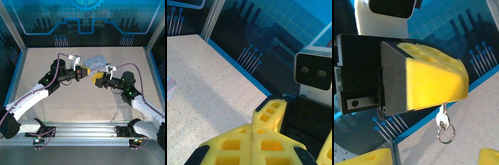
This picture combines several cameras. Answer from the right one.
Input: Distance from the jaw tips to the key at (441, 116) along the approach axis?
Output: Around 0.038 m.
